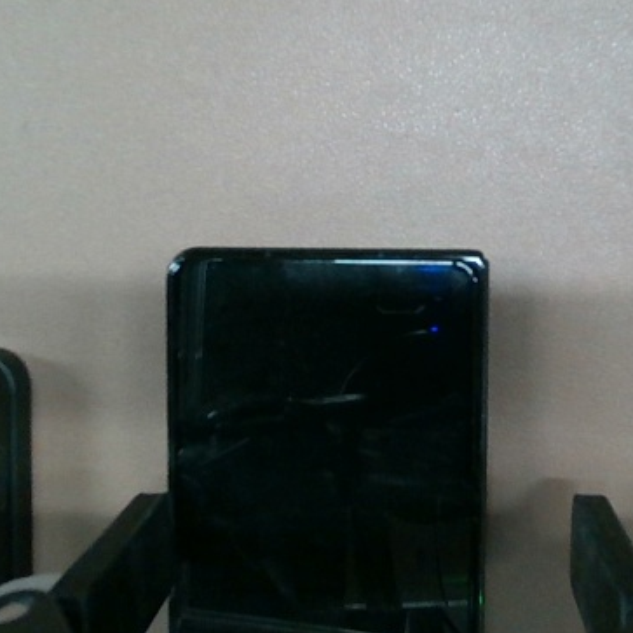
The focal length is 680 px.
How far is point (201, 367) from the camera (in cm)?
14.1
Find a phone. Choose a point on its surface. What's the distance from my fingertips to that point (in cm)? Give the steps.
Where the fingertips would meet: pixel (372, 510), depth ≈ 16.4 cm
Phone: pixel (330, 374), depth ≈ 13.9 cm
Forward = object depth - fingertip depth = 13.9 - 16.4 = -2.5 cm
Right of the fingertips ≈ -0.7 cm
Down from the fingertips ≈ -3.8 cm
Distance = sqrt(forward^2 + right^2 + down^2) = sqrt((-2.5)^2 + (-0.7)^2 + (-3.8)^2) = 4.6 cm
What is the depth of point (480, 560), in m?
0.141
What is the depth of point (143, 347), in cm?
15.9
